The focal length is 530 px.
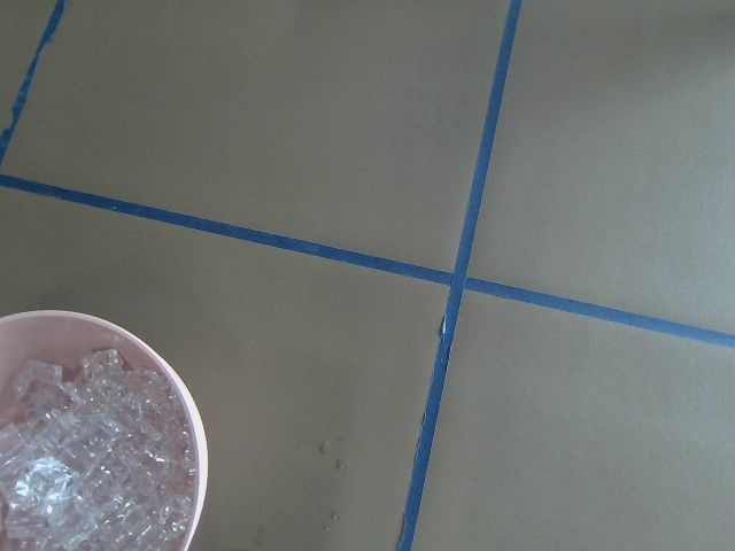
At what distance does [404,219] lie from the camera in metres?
0.437

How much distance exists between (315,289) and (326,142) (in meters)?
0.127

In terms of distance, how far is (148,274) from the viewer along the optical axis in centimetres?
42.9

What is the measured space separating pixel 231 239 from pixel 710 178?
1.318 ft

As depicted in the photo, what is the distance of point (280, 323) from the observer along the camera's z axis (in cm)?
42.0

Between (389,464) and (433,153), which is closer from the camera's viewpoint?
(389,464)

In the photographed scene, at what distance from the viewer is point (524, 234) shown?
43.4 centimetres

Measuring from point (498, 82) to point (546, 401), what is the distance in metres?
0.272

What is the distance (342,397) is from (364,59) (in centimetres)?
29.1

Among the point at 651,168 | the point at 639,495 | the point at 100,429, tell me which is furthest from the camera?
the point at 651,168

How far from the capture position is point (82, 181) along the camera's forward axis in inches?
17.55

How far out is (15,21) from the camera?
1.571 ft

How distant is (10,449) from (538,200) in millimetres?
428

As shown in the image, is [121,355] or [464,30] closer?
[121,355]

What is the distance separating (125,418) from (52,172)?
22.6cm

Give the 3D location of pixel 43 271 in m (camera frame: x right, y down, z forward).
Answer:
(-0.264, -0.002, 0.430)

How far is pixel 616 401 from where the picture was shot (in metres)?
0.406

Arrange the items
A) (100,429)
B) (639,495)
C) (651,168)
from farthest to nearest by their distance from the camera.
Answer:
1. (651,168)
2. (639,495)
3. (100,429)

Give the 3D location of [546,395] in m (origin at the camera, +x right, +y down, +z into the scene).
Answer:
(0.136, 0.093, 0.407)

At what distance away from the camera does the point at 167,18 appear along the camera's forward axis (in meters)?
0.478

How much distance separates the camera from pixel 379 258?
0.431m

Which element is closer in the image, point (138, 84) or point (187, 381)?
point (187, 381)

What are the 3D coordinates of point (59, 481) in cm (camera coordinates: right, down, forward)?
(-19.7, 13.2, 33.7)
